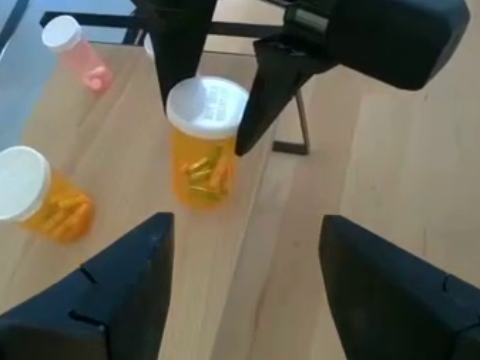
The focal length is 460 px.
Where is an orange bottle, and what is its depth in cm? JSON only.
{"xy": [204, 152], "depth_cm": 26.2}
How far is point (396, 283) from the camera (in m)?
0.071
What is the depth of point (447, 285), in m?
0.070
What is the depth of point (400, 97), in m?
0.462
